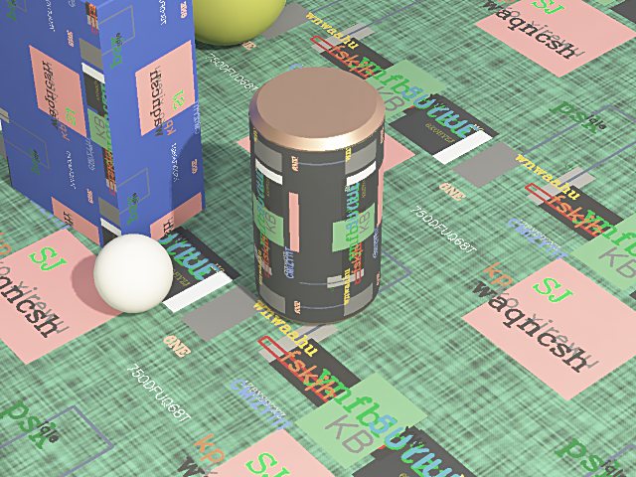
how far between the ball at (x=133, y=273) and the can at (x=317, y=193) Looks like 11.0 cm.
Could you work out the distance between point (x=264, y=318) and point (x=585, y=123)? Estimated: 25.0 cm.
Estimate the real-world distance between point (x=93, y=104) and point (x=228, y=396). 16.1 cm or so.
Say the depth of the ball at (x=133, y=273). About 83.2 cm.
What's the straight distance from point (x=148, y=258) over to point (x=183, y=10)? Just about 12.7 cm.
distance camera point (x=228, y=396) 81.5 cm.
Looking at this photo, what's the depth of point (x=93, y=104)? The camera is 82.7 cm from point (x=93, y=104).
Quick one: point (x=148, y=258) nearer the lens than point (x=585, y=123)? Yep.
